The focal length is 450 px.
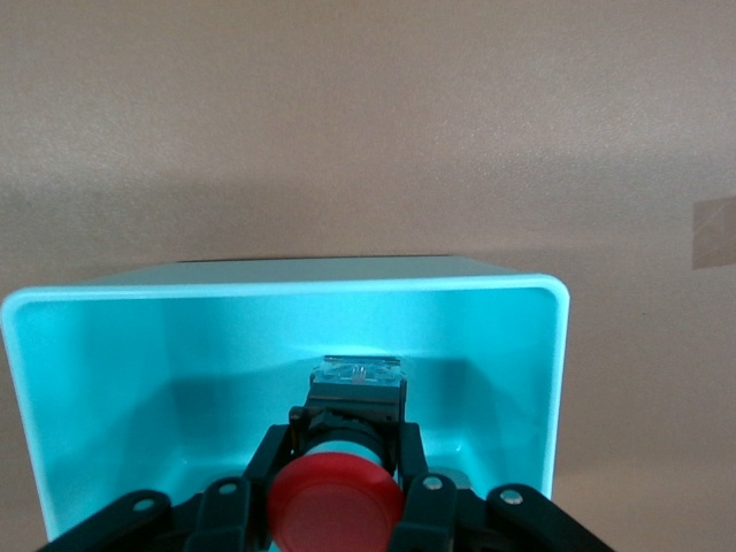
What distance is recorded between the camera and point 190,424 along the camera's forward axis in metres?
0.194

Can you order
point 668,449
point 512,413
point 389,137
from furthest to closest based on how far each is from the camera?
1. point 668,449
2. point 389,137
3. point 512,413

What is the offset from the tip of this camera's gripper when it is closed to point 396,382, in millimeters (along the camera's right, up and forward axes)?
(19, 26, -3)

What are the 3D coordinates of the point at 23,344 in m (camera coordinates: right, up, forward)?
(-0.087, -0.016, 0.111)

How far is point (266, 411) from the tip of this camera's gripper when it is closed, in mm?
49

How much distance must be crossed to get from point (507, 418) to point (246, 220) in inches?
4.80

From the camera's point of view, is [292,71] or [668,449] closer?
[292,71]

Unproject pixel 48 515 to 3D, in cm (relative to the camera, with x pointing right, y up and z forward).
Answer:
(-8.7, -6.3, 12.0)

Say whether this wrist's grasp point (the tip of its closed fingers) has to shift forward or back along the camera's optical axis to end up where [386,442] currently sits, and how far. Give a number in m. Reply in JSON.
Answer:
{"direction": "back", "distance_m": 0.020}

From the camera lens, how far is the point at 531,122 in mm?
174

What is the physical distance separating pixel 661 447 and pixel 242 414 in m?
0.199

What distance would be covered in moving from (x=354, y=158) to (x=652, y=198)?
4.90 inches

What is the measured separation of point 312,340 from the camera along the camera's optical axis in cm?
19.0

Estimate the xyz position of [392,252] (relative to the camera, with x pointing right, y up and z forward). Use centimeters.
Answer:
(0.9, 1.2, 18.3)

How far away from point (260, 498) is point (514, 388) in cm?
8.6

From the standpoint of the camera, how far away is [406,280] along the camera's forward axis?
12.1cm

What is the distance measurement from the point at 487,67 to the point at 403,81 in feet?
0.106

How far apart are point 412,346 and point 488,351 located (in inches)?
1.38

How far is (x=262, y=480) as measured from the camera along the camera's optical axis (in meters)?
0.124

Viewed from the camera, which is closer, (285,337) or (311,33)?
(311,33)

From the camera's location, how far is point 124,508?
4.15 inches

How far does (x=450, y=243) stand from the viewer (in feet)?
0.602

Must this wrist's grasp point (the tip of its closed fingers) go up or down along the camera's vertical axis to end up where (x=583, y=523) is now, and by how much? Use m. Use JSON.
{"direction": "down", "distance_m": 0.059}

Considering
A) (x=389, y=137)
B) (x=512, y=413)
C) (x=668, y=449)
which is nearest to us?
(x=512, y=413)

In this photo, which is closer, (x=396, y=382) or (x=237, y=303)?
(x=396, y=382)

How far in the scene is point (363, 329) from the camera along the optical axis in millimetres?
190

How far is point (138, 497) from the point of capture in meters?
0.110
